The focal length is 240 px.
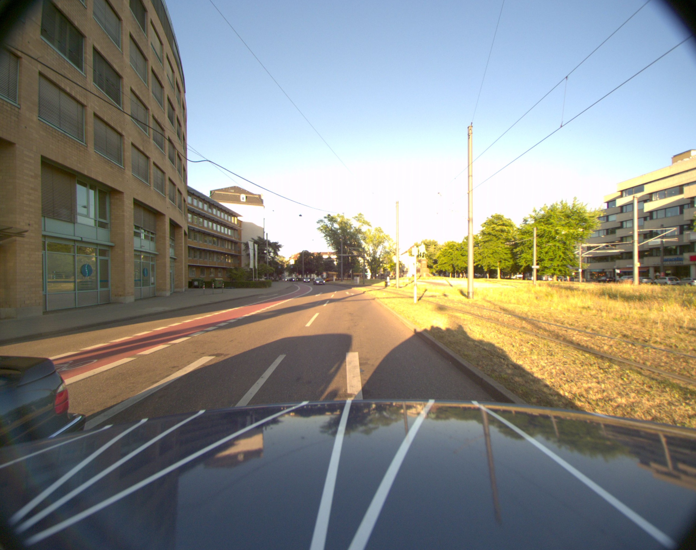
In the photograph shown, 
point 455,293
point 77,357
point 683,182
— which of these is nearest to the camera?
point 77,357

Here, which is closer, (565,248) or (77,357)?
(77,357)

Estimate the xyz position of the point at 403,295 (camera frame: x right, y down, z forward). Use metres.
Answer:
(4.62, 1.51, 20.95)

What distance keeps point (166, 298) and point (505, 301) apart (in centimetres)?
2459

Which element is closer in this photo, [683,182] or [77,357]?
[77,357]

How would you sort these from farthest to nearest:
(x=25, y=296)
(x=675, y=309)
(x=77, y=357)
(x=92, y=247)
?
(x=92, y=247) → (x=675, y=309) → (x=25, y=296) → (x=77, y=357)

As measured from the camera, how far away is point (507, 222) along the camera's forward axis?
57.4m

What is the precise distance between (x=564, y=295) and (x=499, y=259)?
4413 cm

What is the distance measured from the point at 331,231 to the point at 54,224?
62985mm

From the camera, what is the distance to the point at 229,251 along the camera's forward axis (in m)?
54.2

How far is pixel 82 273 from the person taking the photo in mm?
12919

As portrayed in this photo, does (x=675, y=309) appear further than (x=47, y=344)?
Yes

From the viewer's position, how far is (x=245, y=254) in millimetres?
62427

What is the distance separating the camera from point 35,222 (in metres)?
10.1

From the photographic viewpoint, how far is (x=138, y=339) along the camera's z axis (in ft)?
24.3

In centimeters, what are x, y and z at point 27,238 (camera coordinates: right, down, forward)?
(-1294, -159, 983)

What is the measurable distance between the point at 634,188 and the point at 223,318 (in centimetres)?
9647

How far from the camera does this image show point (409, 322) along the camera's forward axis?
817cm

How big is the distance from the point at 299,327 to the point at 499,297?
15.6 metres

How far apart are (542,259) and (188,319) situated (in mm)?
64784

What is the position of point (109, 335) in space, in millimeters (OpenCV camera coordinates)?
(-7961, 1899, 8102)

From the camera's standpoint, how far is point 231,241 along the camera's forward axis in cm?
5521

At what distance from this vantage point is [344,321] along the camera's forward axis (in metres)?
9.30
